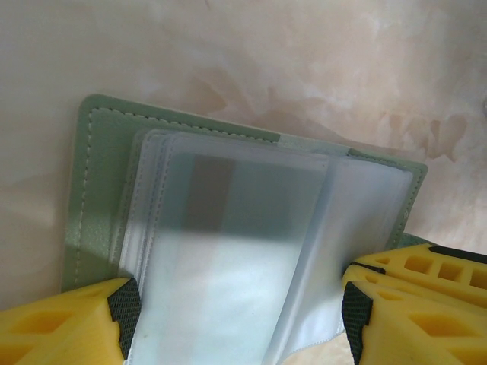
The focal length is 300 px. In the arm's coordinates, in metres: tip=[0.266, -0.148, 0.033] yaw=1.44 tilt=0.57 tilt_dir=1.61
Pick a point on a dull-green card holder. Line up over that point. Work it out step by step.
Dull-green card holder: pixel (112, 125)
Going straight down, the gripper lands at: (220, 271)
Error right in the picture ~ -0.028 m
Error up in the picture ~ 0.052 m
Picture right, in the arm's axes = (cos(yaw), sin(yaw)) = (cos(1.44), sin(1.44)) = (0.130, 0.991)
Picture up, in the arm's axes = (-sin(yaw), cos(yaw)) = (-0.991, 0.130)
Move = error right * picture right + error up * picture up = -0.028 * (0.130, 0.991) + 0.052 * (-0.991, 0.130) = (-0.055, -0.021) m
Goal = tip + move = (0.266, -0.148) + (-0.055, -0.021) = (0.211, -0.169) m
Distance to move = sqrt((-0.055)**2 + (-0.021)**2) = 0.059 m
Lined up before the move (within 0.02 m)? 0.059 >= 0.02, so no
